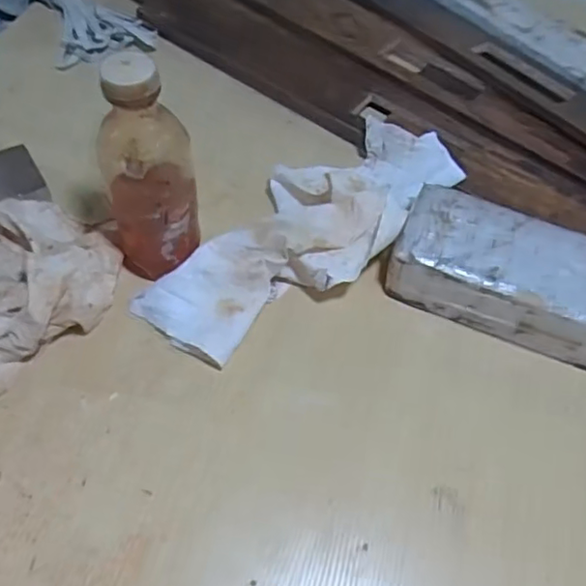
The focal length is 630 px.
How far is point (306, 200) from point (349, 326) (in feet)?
0.455

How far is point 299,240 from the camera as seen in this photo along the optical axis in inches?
20.98

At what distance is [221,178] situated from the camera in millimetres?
643

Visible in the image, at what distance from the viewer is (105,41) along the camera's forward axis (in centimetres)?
73.4

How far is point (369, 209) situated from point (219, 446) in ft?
0.824

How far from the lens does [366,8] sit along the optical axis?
791 mm

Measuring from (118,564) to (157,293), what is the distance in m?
0.218

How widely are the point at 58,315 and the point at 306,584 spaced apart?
27.9cm

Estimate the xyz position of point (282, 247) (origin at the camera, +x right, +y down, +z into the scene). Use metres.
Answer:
(-0.009, -0.039, 0.535)

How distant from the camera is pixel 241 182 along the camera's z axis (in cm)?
64.7

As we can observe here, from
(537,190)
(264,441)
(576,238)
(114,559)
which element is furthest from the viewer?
(537,190)

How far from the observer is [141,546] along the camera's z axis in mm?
449

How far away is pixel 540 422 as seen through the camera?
54.0 centimetres

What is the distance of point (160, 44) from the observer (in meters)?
0.760

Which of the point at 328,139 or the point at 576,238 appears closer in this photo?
the point at 576,238

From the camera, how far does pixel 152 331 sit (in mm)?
543

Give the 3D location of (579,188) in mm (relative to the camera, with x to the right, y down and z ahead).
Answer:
(295, -108, 643)

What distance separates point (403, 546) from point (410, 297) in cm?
20.8

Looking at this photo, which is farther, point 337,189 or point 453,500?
point 337,189

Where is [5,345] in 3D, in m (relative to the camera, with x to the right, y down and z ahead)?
(-0.234, 0.043, 0.509)

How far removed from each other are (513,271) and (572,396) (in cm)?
12.8

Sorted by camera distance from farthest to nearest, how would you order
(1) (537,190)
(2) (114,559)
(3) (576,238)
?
1. (1) (537,190)
2. (3) (576,238)
3. (2) (114,559)

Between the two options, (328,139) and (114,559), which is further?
(328,139)
